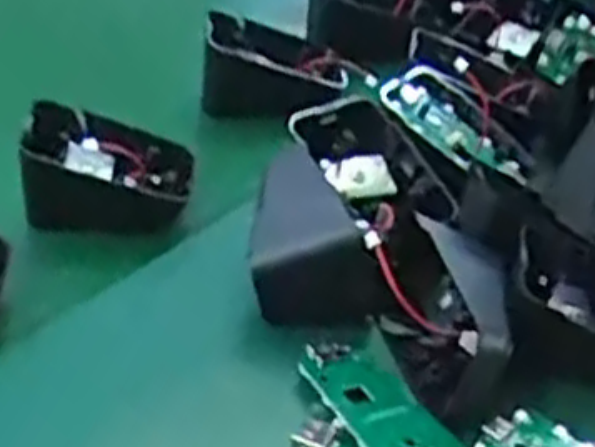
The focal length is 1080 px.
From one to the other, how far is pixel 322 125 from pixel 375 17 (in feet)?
0.506

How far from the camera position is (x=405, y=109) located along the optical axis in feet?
1.508

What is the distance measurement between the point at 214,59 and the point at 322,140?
0.320 ft

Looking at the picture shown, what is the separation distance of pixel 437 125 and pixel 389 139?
0.030 m

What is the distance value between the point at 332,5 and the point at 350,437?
1.013 ft

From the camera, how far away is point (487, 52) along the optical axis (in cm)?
55.3

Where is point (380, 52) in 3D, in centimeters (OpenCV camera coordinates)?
(4.5, -9.2, 58.6)

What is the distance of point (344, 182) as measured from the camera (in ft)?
1.448

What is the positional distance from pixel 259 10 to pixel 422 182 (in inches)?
23.77

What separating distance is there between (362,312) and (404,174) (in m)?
0.070

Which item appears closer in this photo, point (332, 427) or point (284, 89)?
point (332, 427)

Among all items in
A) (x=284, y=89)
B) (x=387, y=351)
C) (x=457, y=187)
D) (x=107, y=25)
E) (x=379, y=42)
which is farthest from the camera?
(x=107, y=25)

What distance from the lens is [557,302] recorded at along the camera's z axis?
1.251 ft

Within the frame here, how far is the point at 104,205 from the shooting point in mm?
438

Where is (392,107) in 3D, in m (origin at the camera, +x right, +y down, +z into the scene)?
(0.040, -0.048, 0.453)

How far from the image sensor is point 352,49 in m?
0.601

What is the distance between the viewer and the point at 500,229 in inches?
15.06

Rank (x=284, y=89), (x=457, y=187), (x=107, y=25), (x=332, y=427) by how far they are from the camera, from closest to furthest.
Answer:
(x=332, y=427) < (x=457, y=187) < (x=284, y=89) < (x=107, y=25)

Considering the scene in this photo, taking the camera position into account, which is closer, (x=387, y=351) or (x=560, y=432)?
(x=560, y=432)

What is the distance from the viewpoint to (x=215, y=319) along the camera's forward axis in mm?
418

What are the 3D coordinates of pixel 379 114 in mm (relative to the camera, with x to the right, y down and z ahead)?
(33, -44, 441)

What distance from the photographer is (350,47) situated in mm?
600

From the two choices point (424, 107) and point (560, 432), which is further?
point (424, 107)
